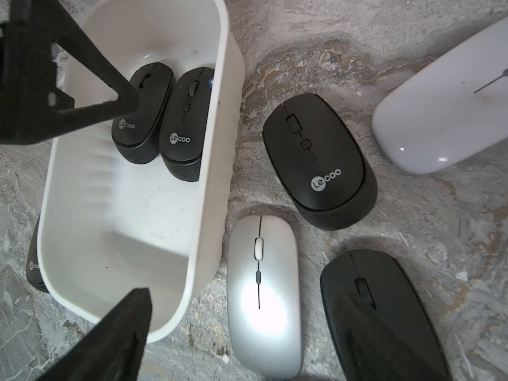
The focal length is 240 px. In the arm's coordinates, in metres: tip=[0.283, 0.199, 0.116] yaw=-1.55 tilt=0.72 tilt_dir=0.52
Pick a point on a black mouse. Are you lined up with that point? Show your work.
Black mouse: pixel (325, 173)
Where the gripper would land if lowered vertically: (290, 257)
Offset right in the picture ≈ 0.027 m
Offset up in the picture ≈ 0.054 m
Picture right, in the arm's axes = (cos(yaw), sin(yaw)) = (cos(-1.55), sin(-1.55)) = (0.021, -1.000)
Picture up, in the arm's axes = (-sin(yaw), cos(yaw)) = (1.000, 0.021)
Move = offset right · picture right + offset up · picture up = 0.027 · (0.021, -1.000) + 0.054 · (1.000, 0.021) = (0.055, -0.026) m
New position = tip + move = (0.283, 0.199) + (0.055, -0.026) = (0.338, 0.173) m
Length of the move = √(0.055² + (-0.026)²) = 0.061 m
Lined up (within 0.02 m)? 0.061 ≥ 0.02, so no
